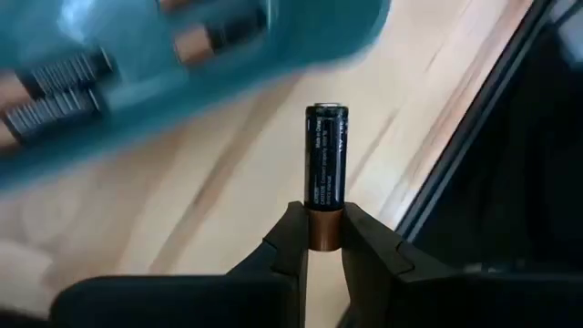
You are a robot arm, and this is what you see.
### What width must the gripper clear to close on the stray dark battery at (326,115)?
1.3 centimeters

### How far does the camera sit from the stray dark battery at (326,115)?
8.9 centimeters

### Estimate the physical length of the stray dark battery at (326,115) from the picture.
4.7 centimeters

